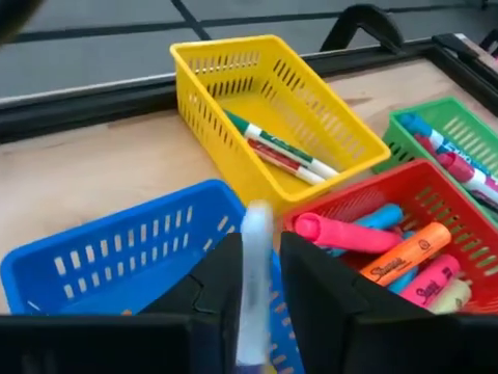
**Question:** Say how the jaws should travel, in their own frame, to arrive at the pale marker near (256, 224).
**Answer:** 0.3 cm left, 1.1 cm up and 0.6 cm back.

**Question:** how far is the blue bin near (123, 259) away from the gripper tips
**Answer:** Looks like 10.2 cm.

